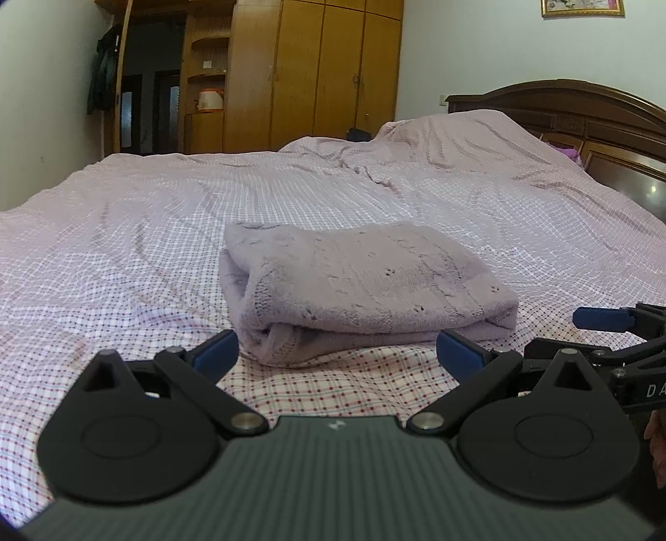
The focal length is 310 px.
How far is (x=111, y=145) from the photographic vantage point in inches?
105.64

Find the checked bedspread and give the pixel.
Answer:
(124,258)

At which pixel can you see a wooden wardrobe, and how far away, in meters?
(333, 70), 2.627 meters

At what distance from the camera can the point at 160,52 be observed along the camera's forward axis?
2965mm

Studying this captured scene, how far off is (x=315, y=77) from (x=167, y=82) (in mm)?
2295

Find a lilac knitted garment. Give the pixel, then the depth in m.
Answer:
(357, 286), 0.238 m

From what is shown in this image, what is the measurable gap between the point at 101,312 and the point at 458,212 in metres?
0.69

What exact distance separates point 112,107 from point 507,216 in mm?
3134

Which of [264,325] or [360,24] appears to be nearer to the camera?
[264,325]

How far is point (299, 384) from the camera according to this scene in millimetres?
194

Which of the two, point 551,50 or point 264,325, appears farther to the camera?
point 551,50

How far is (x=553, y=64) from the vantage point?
118.2 cm

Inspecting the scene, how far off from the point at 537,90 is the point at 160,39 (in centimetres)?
439.5

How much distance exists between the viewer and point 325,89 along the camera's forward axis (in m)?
2.69

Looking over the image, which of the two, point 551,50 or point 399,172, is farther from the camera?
point 551,50

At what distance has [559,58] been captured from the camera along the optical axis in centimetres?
112.8

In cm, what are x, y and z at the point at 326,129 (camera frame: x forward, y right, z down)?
(286.2, -9.5, -132.2)

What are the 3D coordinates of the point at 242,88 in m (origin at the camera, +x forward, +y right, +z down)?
(2.434, -0.866, -1.617)

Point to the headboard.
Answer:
(583, 112)

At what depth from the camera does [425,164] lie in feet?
4.24

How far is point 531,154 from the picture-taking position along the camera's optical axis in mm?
1030
